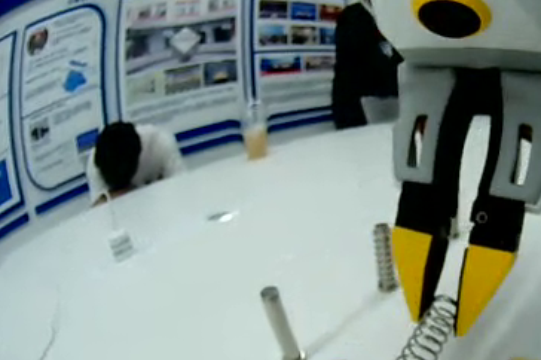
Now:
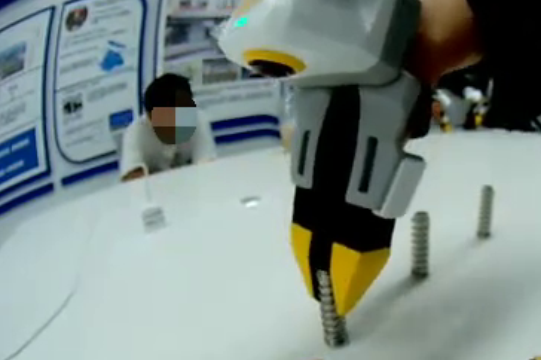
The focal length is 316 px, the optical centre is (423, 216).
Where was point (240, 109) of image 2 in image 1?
[204, 117]
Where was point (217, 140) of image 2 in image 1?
[183, 152]
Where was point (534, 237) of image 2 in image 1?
hidden
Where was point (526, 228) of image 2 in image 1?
hidden
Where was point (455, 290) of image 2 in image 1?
hidden
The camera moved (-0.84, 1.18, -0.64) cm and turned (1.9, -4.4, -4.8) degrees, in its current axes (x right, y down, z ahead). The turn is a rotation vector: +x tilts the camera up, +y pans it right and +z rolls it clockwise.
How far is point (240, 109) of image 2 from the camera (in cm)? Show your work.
Same point in image 1: (204, 117)
Lens distortion: too large to triangulate
Depth ≈ 181.0 cm
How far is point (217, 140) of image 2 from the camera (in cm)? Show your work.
Same point in image 1: (183, 152)
Lens distortion: too large to triangulate
Depth ≈ 174.8 cm
